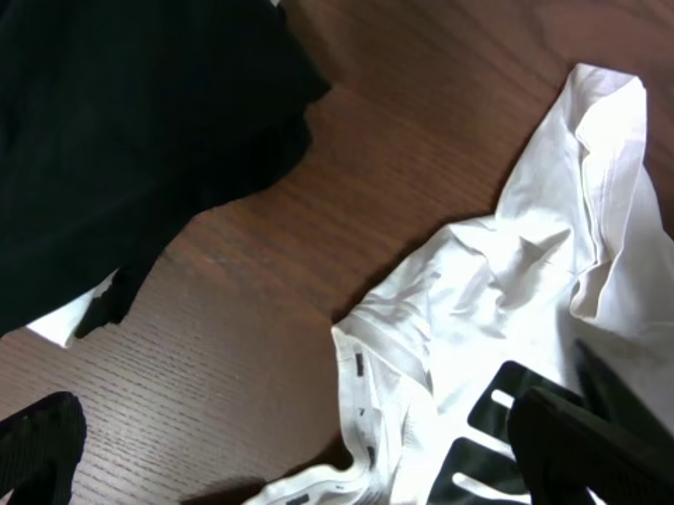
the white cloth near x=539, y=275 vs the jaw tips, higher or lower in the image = higher
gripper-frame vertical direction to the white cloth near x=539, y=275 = down
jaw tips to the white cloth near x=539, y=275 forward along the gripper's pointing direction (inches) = 7.2
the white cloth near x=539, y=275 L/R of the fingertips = right
